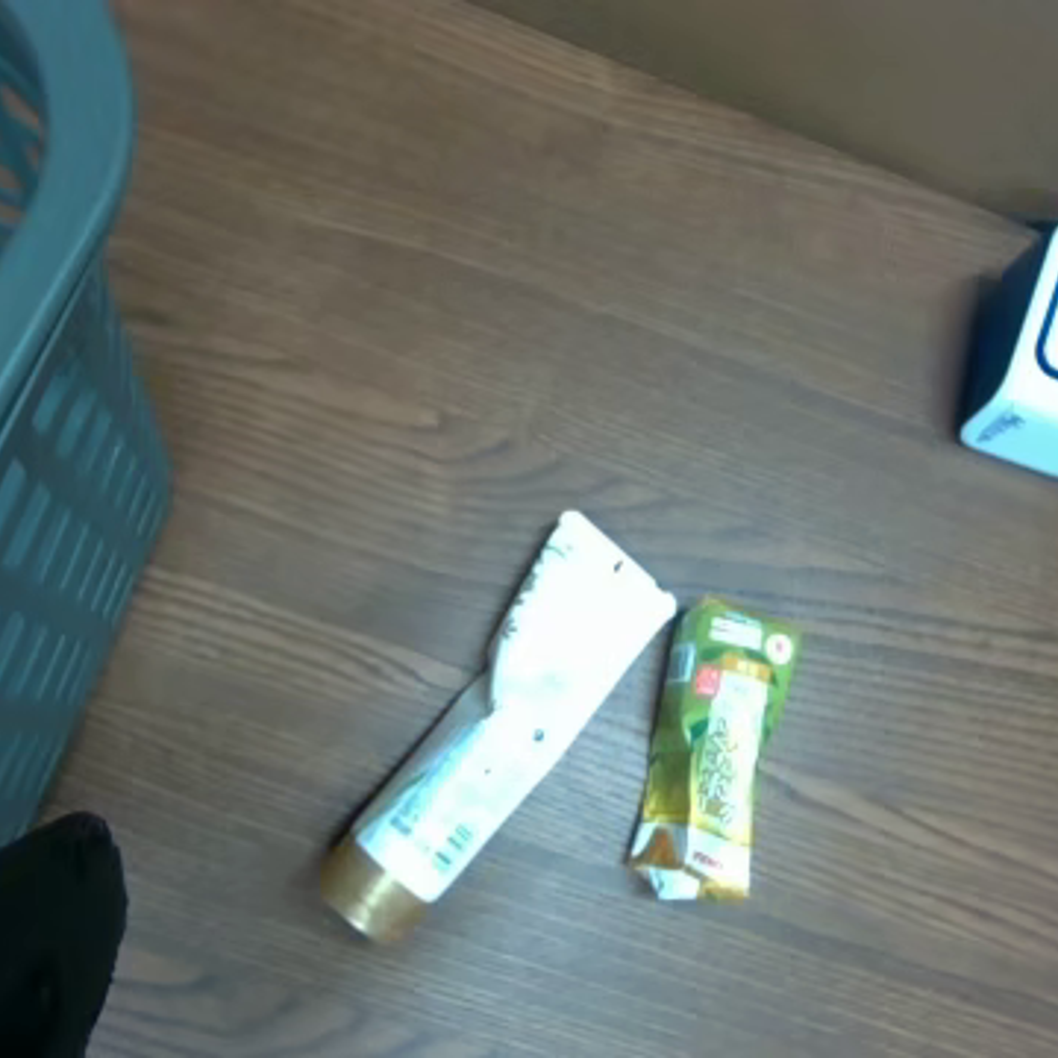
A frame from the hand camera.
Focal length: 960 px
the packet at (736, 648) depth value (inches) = 17.9
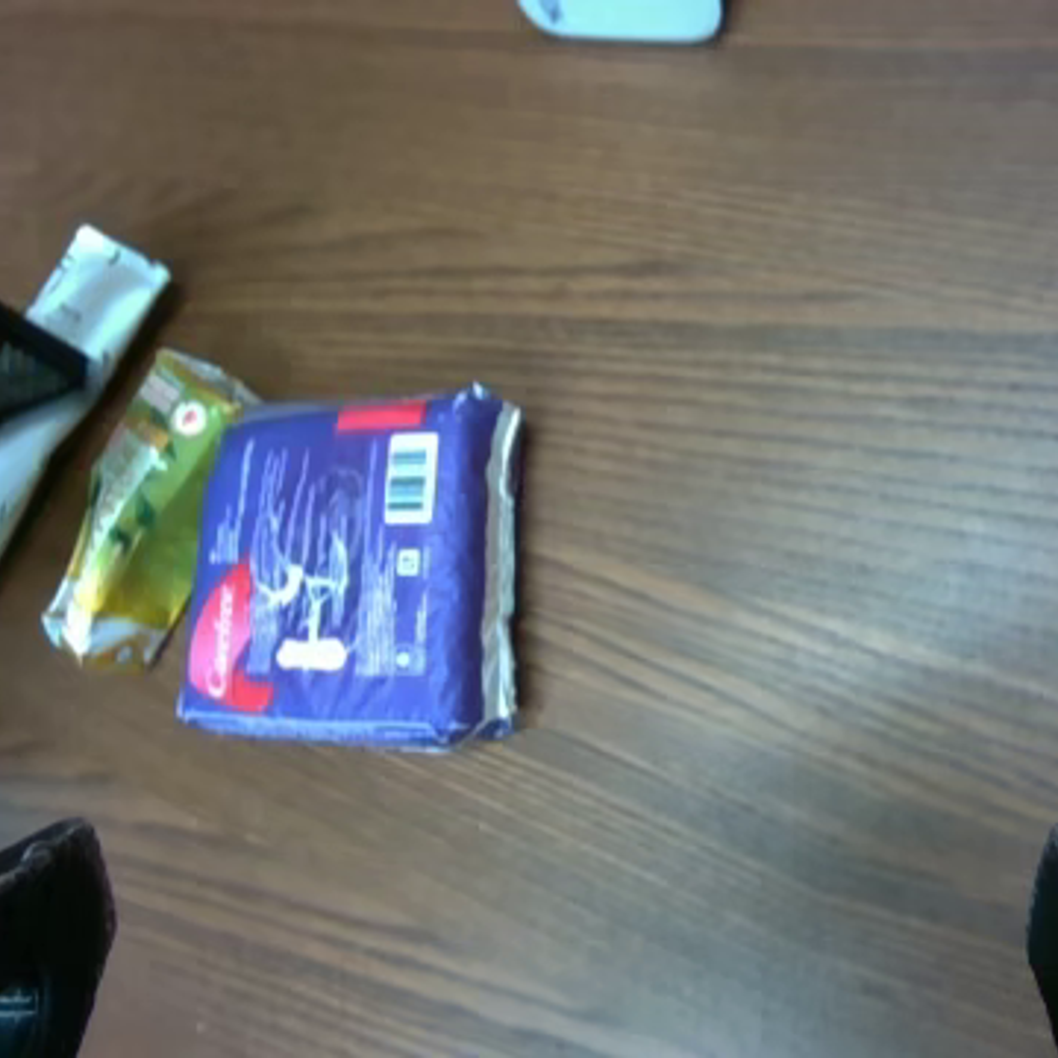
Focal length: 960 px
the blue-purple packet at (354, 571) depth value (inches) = 13.5
